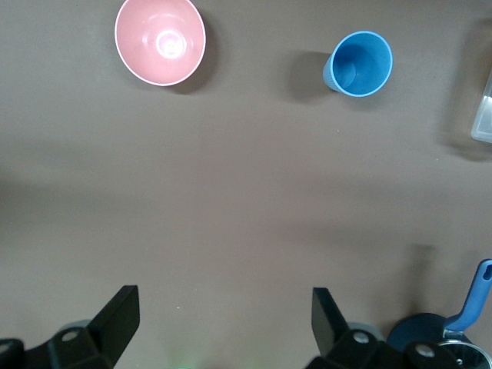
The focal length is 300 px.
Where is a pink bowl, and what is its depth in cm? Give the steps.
Pixel: (159, 34)
Edge pixels: (116, 43), (204, 43)
Apparent size = 204 - 116 = 88 px
True size: about 13.2 cm
Distance = focal length * true size / apparent size = 300 * 13.2 / 88 = 45.0 cm
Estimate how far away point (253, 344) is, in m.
0.64
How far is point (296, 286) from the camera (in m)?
0.60
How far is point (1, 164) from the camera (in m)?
0.55
